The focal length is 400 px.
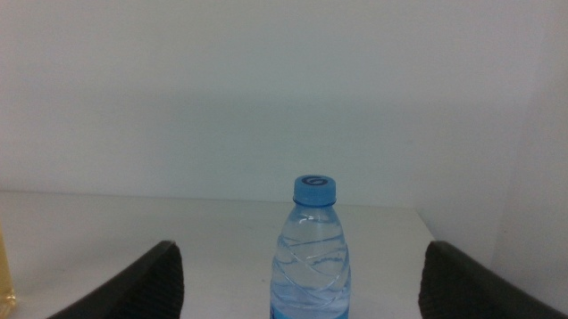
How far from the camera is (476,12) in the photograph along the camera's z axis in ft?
1.82

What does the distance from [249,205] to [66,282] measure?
0.29m

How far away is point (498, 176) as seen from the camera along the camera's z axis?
63.2 cm

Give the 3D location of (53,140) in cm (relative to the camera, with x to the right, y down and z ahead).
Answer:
(-36.5, -3.0, 63.6)

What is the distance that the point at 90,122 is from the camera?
0.62 m

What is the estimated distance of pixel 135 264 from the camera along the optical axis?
0.10m

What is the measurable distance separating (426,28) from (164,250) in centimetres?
54.9

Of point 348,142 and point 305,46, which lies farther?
point 348,142

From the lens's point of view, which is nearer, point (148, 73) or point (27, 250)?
point (27, 250)

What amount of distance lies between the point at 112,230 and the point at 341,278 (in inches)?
14.68

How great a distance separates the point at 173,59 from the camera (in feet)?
1.92

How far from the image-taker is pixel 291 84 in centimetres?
59.1

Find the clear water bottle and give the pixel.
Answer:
[311,258]

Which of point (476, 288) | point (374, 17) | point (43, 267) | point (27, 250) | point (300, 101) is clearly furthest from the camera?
point (300, 101)

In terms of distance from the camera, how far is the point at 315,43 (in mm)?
570

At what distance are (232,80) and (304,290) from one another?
14.73 inches

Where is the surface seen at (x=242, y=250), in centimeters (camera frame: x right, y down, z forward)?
(-5.3, 11.7, 51.4)

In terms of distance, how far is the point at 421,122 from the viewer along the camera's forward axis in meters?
0.61
